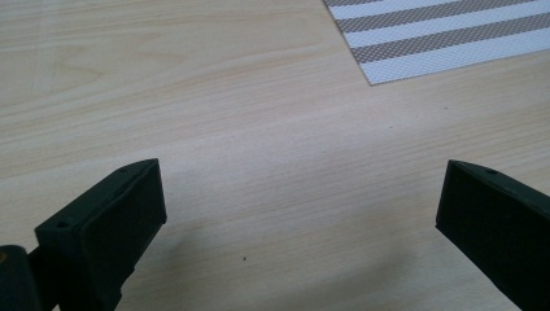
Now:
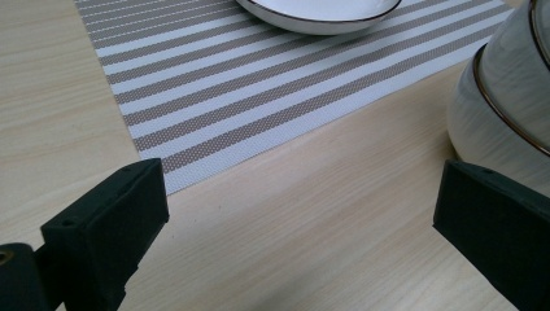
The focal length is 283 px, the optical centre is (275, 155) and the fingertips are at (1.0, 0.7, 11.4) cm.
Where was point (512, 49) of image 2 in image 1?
out of view
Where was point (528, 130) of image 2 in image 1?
out of view
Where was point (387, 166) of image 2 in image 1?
out of view
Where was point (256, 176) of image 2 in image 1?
[492, 84]
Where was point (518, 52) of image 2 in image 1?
out of view
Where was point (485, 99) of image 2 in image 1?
out of view
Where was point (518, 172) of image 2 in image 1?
out of view
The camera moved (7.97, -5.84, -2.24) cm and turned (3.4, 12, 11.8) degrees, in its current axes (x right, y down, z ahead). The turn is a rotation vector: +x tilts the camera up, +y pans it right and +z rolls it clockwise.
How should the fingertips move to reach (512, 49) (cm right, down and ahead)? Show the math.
Match in image 1: out of view, so can't triangulate
Depth by eye ~ 13.8 cm
Right of the camera ~ 11.7 cm
Down from the camera ~ -5.3 cm
From the fingertips = (right, down, depth) - fingertips = (11.7, -5.3, 13.8) - (1.0, 0.7, 11.4) = (10.7, -6.0, 2.4) cm
Between the fingers? no
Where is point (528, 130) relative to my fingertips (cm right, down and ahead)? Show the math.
Match in image 1: out of view, so can't triangulate
Depth by eye ~ 13.5 cm
Right of the camera ~ 12.3 cm
Down from the camera ~ -1.2 cm
From the fingertips = (right, down, depth) - fingertips = (12.3, -1.2, 13.5) - (1.0, 0.7, 11.4) = (11.3, -1.9, 2.1) cm
Between the fingers? no
